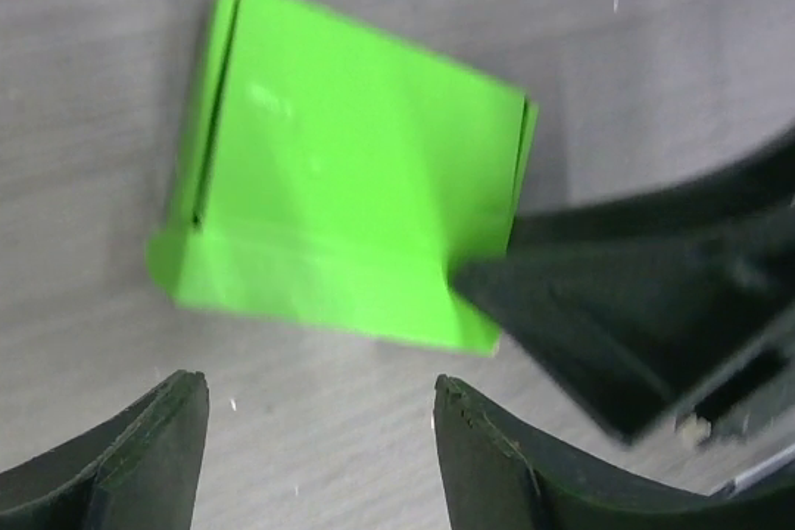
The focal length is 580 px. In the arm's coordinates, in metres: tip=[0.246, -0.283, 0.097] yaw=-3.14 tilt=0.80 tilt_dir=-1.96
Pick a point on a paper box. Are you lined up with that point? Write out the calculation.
Paper box: at (352, 159)
Going straight down, the gripper lands at: (242, 329)
Offset right in the image ≈ 0.029 m
Offset up in the image ≈ 0.062 m
Image right, in the arm's axes = (cos(yaw), sin(yaw)) = (cos(-3.14), sin(-3.14)) = (-1.000, -0.002)
Image up, in the arm's axes = (-sin(yaw), cos(yaw)) = (0.002, -1.000)
Move = offset right · image right + offset up · image up = 0.029 · (-1.000, -0.002) + 0.062 · (0.002, -1.000) = (-0.029, -0.062) m
New position = tip + move = (0.246, -0.283) + (-0.029, -0.062) = (0.217, -0.345) m
Distance to move = √((-0.029)² + (-0.062)²) = 0.068 m
Lined up (within 0.02 m)? 0.068 ≥ 0.02, so no
